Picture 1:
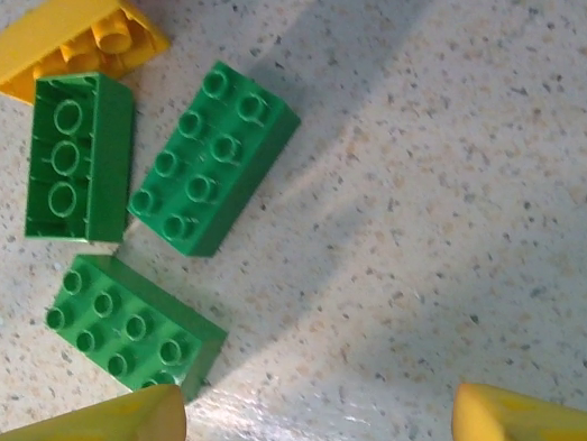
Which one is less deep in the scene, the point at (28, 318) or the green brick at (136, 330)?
the green brick at (136, 330)

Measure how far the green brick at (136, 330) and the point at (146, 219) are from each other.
approximately 0.040m

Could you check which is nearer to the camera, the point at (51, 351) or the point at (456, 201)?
the point at (456, 201)

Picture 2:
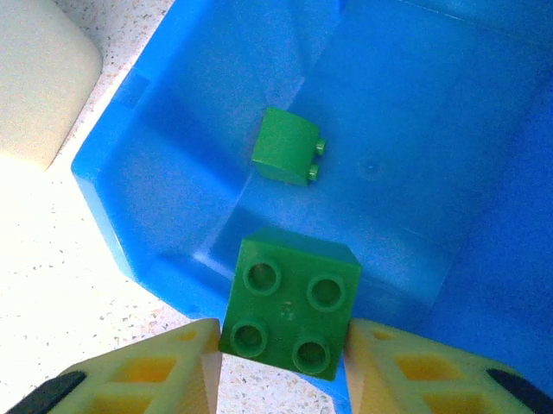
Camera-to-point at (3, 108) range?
approximately 0.201m

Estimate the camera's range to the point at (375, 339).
approximately 0.076m

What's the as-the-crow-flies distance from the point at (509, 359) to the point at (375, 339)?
approximately 0.053m

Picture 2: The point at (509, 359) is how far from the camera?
approximately 0.098m

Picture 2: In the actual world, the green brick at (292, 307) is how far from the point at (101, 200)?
approximately 0.071m

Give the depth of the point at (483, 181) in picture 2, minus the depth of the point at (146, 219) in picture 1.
0.027m

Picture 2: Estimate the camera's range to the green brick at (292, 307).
approximately 0.086m

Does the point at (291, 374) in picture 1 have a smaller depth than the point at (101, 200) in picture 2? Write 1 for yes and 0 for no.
0

